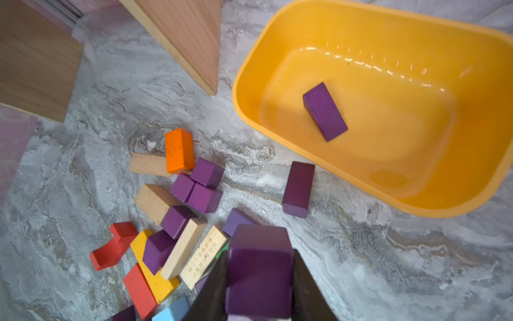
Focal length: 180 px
Query: If y counts upward from the bottom of the image, does max(y of the purple bar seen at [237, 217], y of the purple cube seen at [318, 102]) equal the y of the purple bar?
A) no
B) yes
Result: A)
Query: Does a push to the right in the image carry the purple bar toward or away from the purple cube seen at [318, 102]?
A) toward
B) away from
Result: A)
Query: To shrink the gap between the purple bar and the purple cube seen at [318, 102], which way in the picture should the purple bar be slid, left or right?
A) right
B) left
Result: A)
